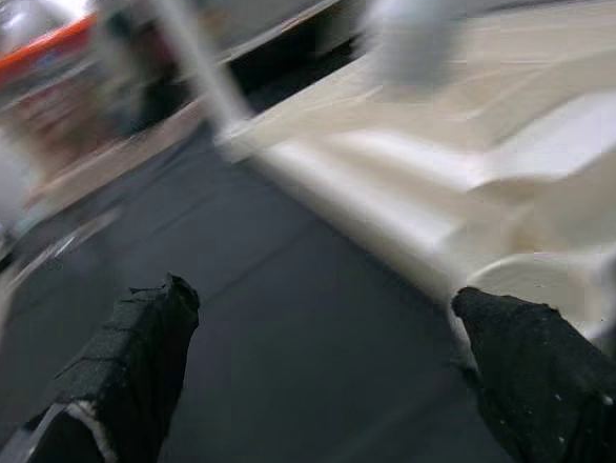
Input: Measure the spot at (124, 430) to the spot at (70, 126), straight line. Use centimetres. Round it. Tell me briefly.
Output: Looks like 119 cm.
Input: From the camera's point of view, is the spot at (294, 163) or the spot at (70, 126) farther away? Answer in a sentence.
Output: The spot at (70, 126) is further away.
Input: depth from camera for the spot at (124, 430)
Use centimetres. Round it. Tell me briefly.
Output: Roughly 7 cm.
